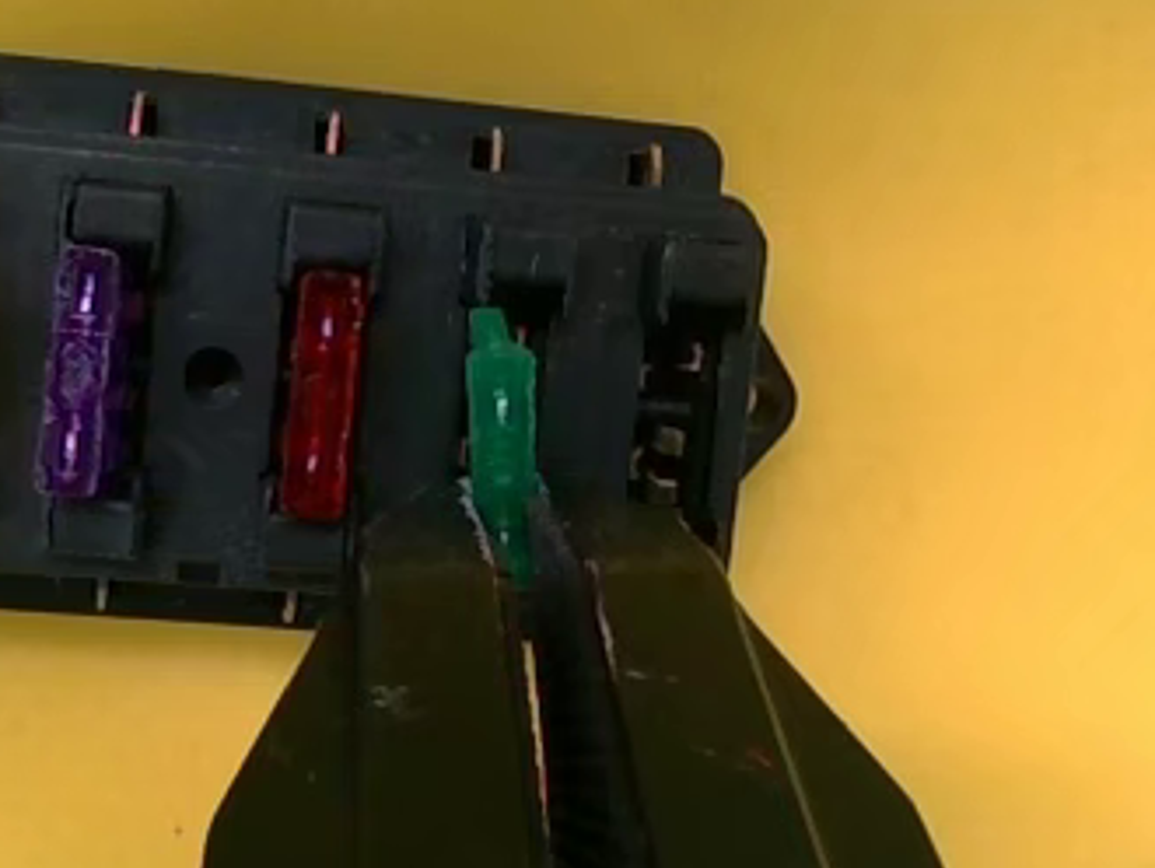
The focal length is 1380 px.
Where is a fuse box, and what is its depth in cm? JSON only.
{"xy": [26, 334], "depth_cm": 11.2}
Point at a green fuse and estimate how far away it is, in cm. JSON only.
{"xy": [502, 369], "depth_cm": 10.5}
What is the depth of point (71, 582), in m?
0.124
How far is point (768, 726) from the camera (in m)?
0.068
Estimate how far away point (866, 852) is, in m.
0.063
